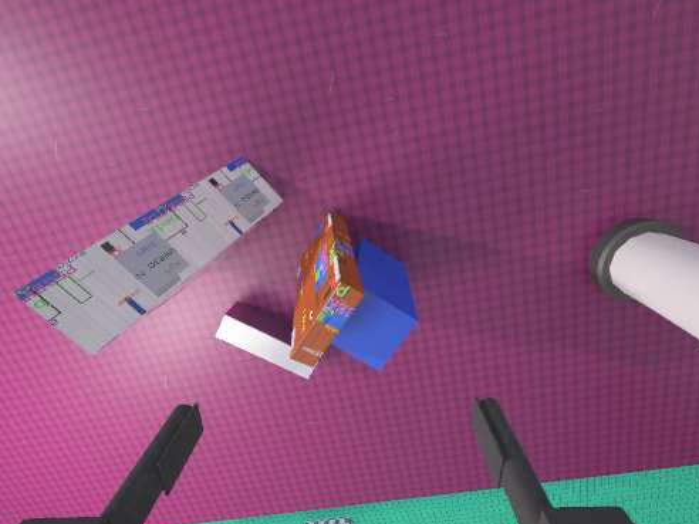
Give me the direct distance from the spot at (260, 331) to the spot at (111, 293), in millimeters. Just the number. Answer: 156
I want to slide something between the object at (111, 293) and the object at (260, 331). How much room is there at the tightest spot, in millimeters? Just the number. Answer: 47
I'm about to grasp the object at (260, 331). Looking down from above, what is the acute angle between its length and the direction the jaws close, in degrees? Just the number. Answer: 30
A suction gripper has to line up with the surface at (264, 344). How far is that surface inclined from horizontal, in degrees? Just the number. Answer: 1
